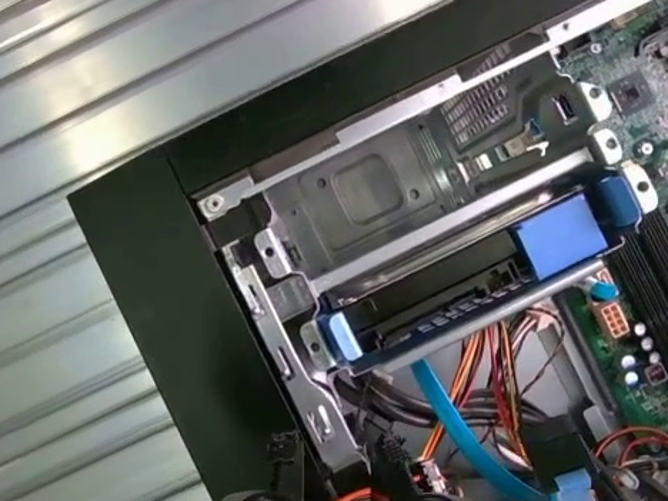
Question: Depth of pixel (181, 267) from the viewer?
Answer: 17.9 centimeters.

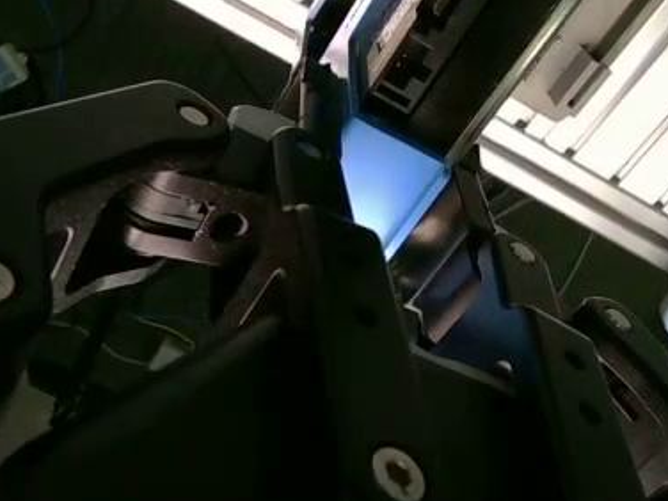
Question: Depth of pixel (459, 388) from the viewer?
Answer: 9.0 centimeters.

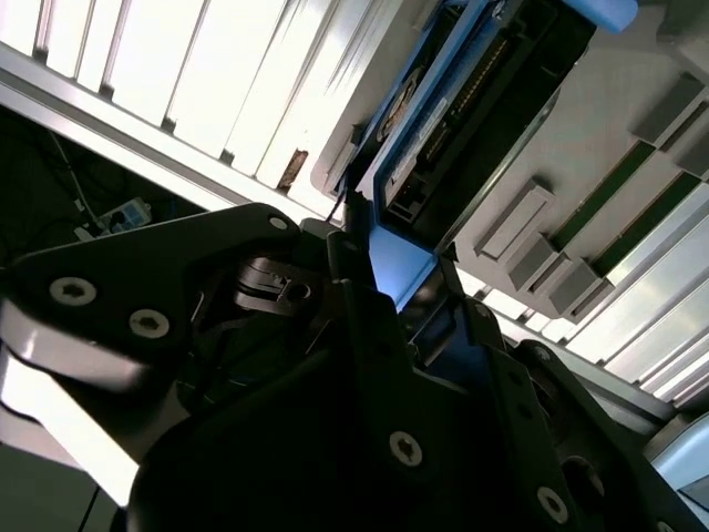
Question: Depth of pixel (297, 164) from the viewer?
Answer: 28.1 centimeters.

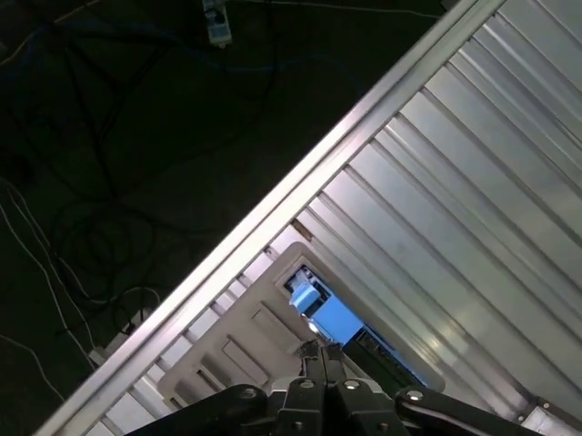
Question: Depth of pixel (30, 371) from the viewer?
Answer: 118.3 centimeters.

